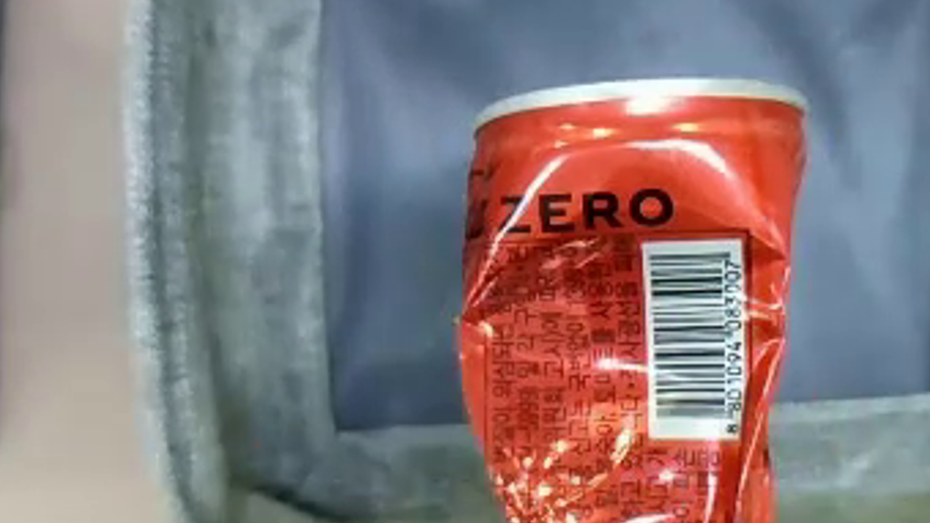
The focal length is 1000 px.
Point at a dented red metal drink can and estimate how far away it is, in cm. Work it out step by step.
Location: (635, 365)
Edge pixels: (500, 499), (773, 509)
Apparent size = sqrt((773 - 500)**2 + (509 - 499)**2) = 273 px
True size ~ 3.8 cm
Depth = focal length * true size / apparent size = 1000 * 3.8 / 273 = 13.9 cm
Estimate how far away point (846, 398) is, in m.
0.33
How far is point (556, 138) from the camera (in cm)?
12.5
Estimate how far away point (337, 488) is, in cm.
30.9
